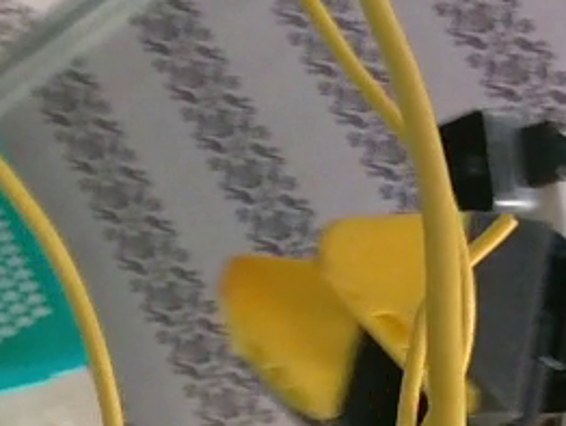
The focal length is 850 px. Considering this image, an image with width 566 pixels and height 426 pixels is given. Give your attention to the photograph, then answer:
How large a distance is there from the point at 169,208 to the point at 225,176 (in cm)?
6.8

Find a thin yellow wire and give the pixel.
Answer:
(400,46)

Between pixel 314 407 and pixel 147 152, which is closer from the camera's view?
pixel 314 407

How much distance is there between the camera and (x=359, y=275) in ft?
0.729

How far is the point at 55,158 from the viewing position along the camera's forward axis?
3.064ft

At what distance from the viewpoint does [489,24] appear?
2.521ft

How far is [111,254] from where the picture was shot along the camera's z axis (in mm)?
900

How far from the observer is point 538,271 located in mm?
235

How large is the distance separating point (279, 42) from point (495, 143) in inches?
22.55

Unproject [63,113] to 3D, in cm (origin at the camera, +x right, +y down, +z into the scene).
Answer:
(-22.4, -10.4, 93.4)

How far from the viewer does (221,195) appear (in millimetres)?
860

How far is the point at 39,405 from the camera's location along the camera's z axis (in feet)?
2.401

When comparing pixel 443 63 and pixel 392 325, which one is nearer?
pixel 392 325

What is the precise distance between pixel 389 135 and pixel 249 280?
536mm

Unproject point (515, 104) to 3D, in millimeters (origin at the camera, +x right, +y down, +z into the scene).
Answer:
(211, -99, 754)

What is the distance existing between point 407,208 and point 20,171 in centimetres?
42.1

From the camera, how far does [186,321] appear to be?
0.866 metres

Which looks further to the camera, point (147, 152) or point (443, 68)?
point (147, 152)
